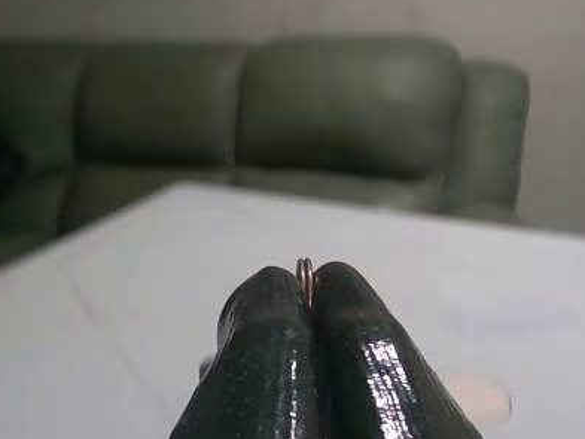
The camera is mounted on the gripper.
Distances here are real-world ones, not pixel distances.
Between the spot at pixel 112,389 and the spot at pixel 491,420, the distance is 21 cm.
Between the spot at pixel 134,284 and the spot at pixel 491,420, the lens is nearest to the spot at pixel 491,420.
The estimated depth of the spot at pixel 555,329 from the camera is 45 cm.
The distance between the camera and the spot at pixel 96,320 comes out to 42 cm.
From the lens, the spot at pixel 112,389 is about 34 cm away.
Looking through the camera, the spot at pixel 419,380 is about 7 cm away.
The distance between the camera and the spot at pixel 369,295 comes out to 9 cm.
